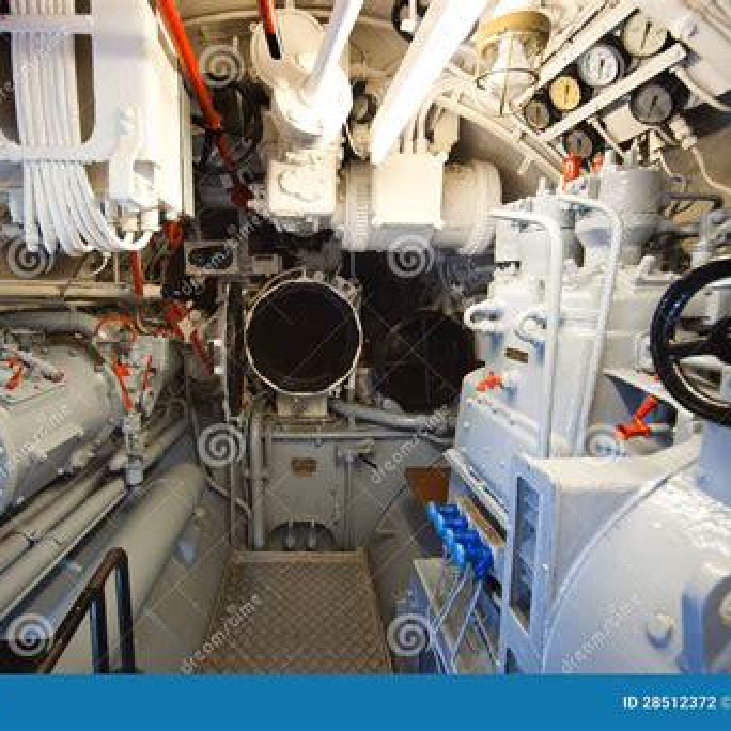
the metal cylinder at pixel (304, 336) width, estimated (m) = 0.54
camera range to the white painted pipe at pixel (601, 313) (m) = 1.26
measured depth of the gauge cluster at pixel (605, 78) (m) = 1.64
